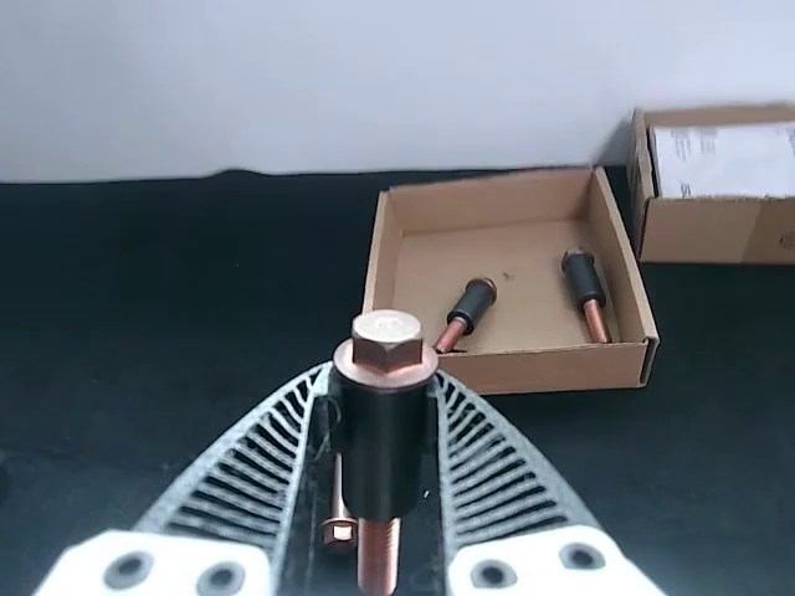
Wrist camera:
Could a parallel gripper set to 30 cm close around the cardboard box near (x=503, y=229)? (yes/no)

yes

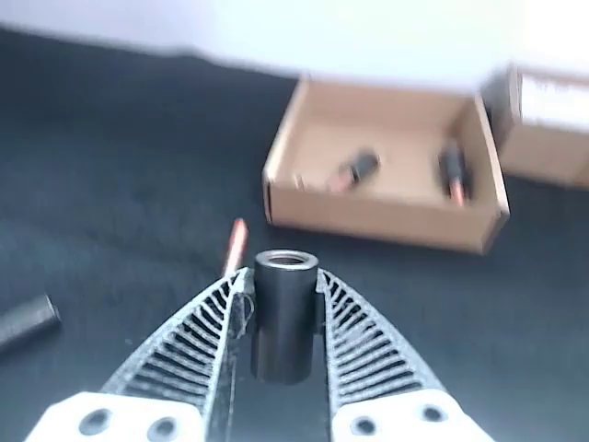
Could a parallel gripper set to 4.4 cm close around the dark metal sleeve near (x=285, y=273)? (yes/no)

yes

